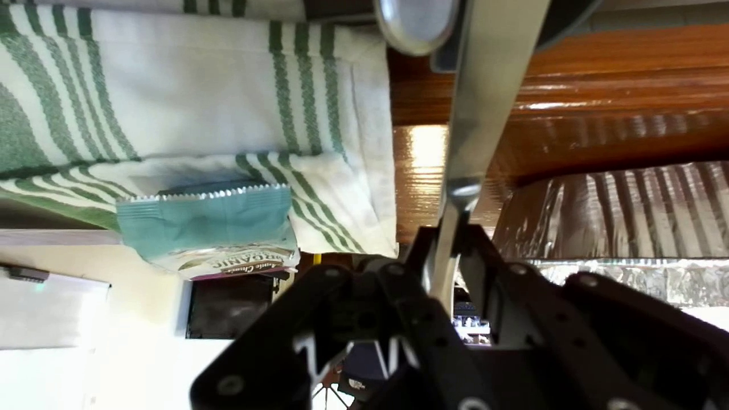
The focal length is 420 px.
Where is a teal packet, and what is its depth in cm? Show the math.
Pixel: (211, 218)
Edges: (122, 239), (290, 222)
Apparent size = √((290 - 122)² + (239 - 222)²) = 169 px
True size ≈ 8.7 cm
Depth = focal length × true size / apparent size = 420 × 8.7 / 169 = 21.6 cm
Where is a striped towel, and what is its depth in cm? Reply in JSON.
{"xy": [188, 85], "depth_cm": 20.4}
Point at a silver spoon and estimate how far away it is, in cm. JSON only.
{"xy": [416, 23], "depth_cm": 9.4}
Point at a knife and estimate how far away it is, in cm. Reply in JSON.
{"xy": [484, 97], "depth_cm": 11.5}
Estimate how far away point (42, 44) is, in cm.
20.3
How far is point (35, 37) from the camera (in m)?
0.201
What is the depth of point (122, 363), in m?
2.818
